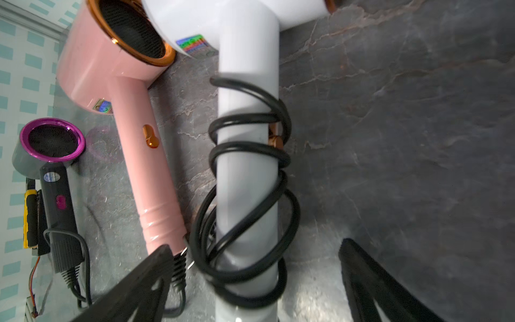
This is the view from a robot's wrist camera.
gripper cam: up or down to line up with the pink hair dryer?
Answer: Up
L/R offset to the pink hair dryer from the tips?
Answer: 11.7 centimeters to the left
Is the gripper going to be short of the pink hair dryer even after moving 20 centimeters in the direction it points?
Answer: No
